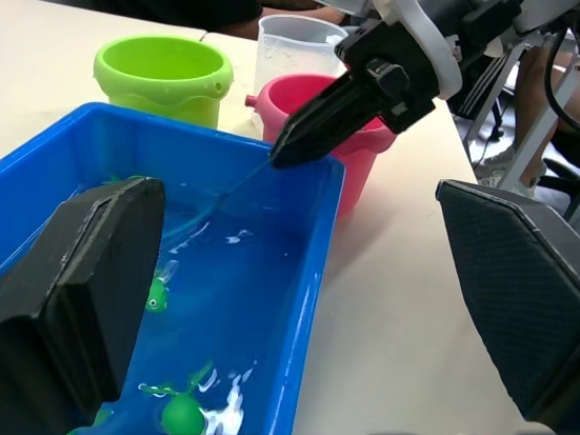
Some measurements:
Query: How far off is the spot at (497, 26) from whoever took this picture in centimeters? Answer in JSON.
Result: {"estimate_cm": 20.6}
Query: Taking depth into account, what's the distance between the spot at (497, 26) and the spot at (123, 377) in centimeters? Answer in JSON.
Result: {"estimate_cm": 22.5}
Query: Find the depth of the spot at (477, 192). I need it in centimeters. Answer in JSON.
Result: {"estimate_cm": 8.5}
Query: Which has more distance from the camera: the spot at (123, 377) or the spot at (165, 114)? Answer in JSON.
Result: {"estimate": "spot at (165, 114)"}
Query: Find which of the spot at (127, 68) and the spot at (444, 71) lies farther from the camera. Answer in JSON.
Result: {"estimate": "spot at (127, 68)"}
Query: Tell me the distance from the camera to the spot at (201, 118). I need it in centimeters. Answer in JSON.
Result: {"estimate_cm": 31.8}
